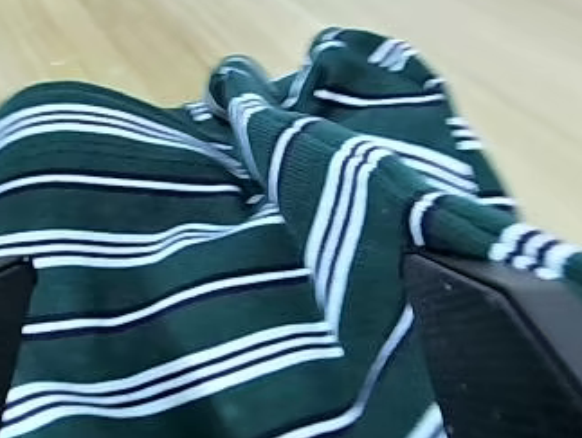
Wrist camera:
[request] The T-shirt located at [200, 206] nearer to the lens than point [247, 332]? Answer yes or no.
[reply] No.
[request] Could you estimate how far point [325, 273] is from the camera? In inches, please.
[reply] 5 in.
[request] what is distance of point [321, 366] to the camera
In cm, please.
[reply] 13 cm.
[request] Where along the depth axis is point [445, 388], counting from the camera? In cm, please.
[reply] 9 cm.
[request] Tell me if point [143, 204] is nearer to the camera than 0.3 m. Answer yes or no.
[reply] Yes.
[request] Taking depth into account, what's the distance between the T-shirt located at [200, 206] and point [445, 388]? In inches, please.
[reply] 4 in.
